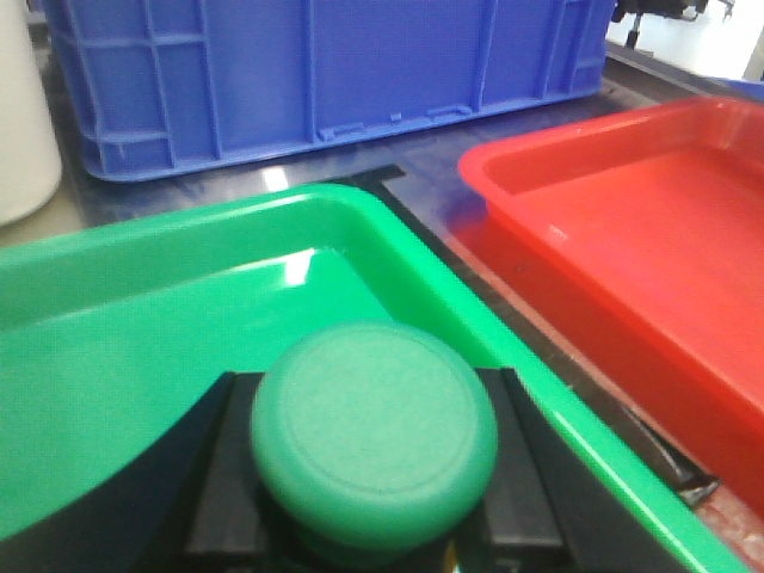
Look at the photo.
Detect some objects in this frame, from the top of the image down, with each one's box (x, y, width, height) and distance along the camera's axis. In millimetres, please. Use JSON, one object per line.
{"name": "blue plastic crate", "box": [43, 0, 572, 180], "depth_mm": 339}
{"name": "red plastic tray", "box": [457, 98, 307, 417], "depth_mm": 339}
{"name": "green plastic tray", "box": [0, 185, 746, 388], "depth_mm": 263}

